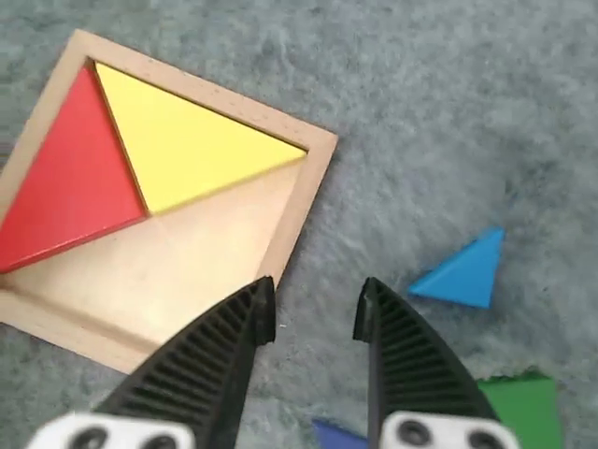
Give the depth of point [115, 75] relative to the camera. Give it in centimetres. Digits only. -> 18.0
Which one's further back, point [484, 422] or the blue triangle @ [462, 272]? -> blue triangle @ [462, 272]
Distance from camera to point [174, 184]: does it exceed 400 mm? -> no
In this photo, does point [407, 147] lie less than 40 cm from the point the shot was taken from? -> yes
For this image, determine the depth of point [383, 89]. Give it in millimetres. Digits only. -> 189
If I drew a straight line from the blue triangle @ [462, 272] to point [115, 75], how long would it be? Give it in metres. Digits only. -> 0.168
